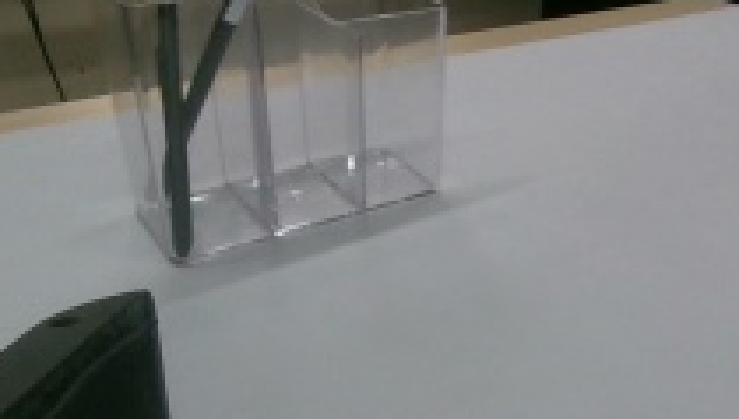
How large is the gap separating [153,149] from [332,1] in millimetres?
113

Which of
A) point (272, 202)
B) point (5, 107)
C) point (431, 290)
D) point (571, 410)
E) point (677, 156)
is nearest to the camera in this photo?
point (571, 410)

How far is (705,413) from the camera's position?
225 millimetres

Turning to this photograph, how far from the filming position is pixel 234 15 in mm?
276

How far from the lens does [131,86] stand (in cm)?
28.1

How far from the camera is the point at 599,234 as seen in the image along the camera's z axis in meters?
0.32

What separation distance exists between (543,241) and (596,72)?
23.0 centimetres

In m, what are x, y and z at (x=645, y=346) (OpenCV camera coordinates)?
(0.096, 0.048, 0.255)

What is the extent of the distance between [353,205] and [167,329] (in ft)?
0.33

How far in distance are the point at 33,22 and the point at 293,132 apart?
1291 mm

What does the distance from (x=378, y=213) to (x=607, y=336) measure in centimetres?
12.3

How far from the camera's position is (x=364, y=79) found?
0.31 metres

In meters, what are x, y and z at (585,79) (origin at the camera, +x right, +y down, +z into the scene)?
(0.142, -0.085, 0.494)

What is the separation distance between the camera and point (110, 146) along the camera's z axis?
1.339 feet

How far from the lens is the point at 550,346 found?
257 mm

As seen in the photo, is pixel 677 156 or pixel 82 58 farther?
pixel 82 58

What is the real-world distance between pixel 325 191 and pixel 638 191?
5.89 inches

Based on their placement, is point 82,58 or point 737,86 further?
point 82,58

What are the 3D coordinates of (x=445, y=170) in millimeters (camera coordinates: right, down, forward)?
(38, -19, 381)

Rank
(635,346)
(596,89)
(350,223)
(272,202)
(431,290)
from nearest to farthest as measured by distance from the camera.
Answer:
(635,346) → (431,290) → (272,202) → (350,223) → (596,89)

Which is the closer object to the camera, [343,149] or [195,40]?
[195,40]

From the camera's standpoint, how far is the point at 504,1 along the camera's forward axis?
1985 millimetres

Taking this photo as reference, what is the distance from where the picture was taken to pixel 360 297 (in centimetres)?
28.7
